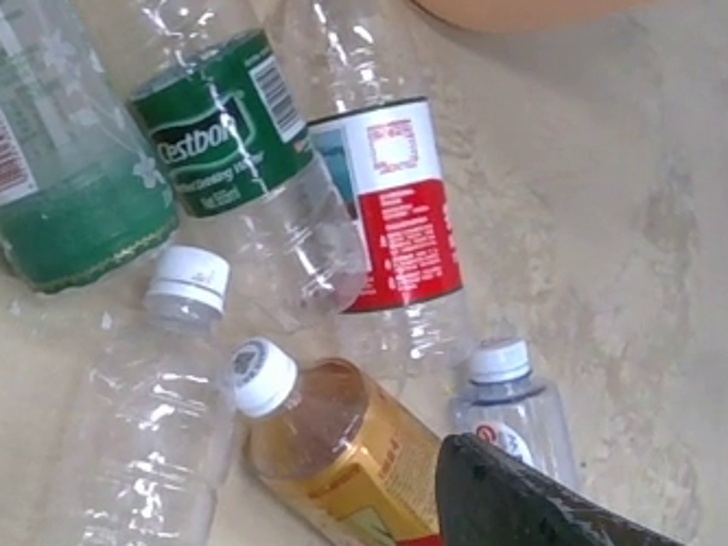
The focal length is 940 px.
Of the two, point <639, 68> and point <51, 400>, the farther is point <639, 68>.
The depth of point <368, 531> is 16.3 inches.
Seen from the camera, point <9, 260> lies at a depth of 12.8 inches.
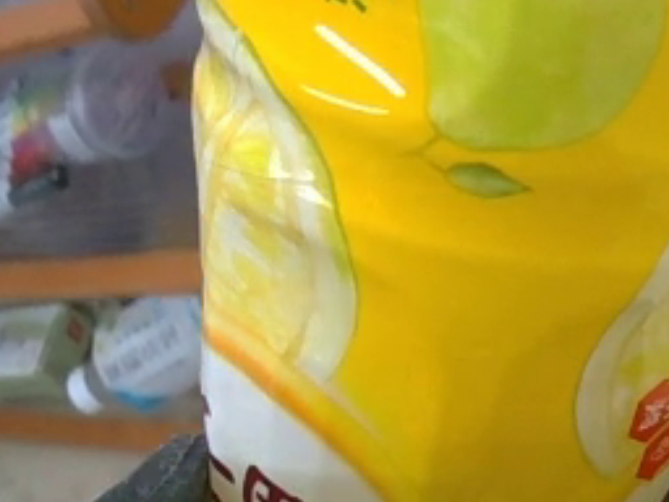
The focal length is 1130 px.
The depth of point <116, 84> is 24.1 inches.
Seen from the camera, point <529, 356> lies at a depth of 3.9 inches.
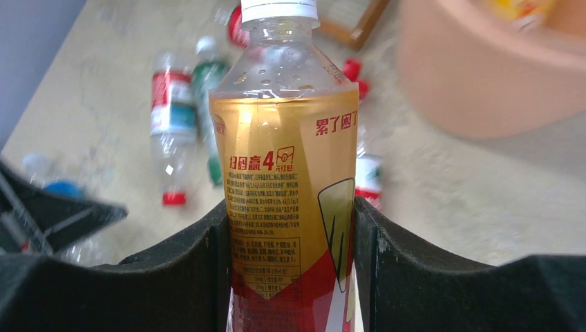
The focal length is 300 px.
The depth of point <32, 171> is 20.7 inches.
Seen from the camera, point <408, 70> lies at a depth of 13.3 inches.
